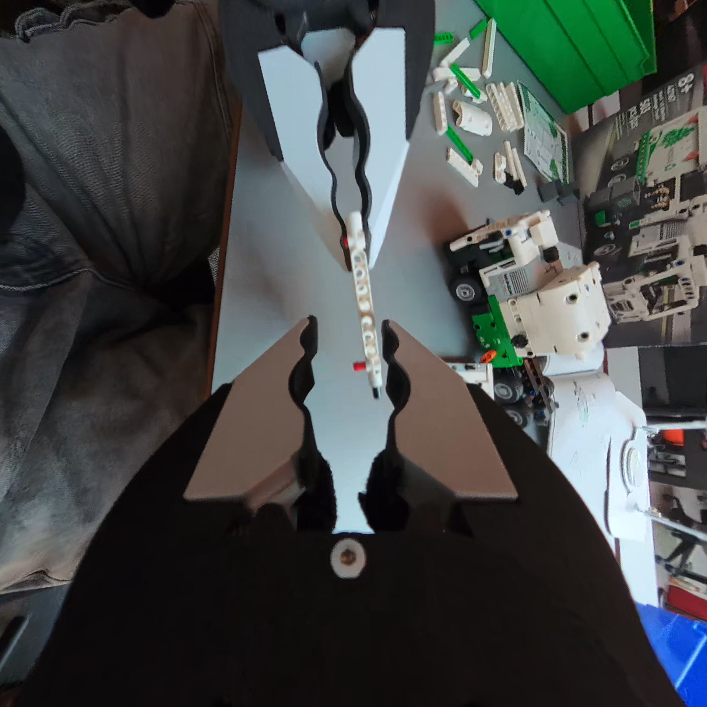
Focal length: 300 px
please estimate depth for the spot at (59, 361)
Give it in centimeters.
20.5 centimeters
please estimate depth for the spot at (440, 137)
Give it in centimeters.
30.7 centimeters
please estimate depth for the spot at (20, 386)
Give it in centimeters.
19.1 centimeters
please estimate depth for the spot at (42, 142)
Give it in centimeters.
23.3 centimeters
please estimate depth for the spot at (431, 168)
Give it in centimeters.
29.4 centimeters
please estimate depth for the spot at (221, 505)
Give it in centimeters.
6.1 centimeters
